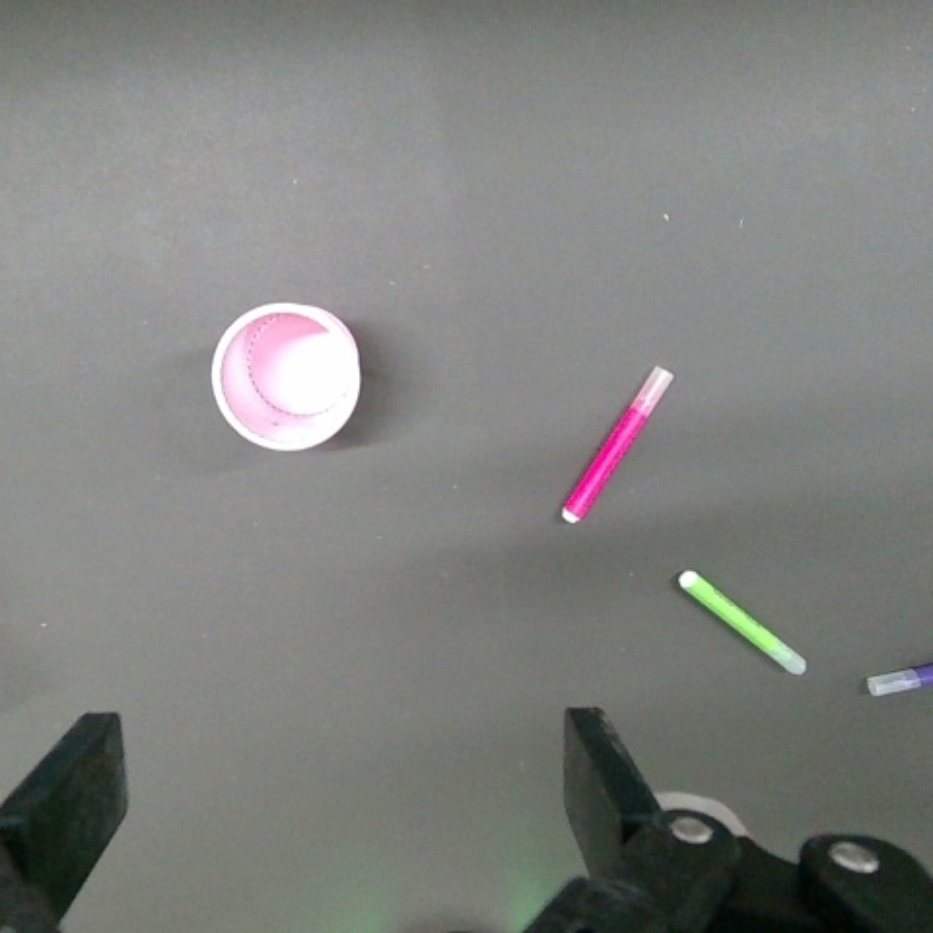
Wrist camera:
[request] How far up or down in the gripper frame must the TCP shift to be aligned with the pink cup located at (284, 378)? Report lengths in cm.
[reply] Go 9.9 centimetres up.
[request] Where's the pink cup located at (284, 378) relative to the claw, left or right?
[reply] I'm going with left.
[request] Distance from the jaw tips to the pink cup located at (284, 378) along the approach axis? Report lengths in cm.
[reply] 39.9 centimetres or so.
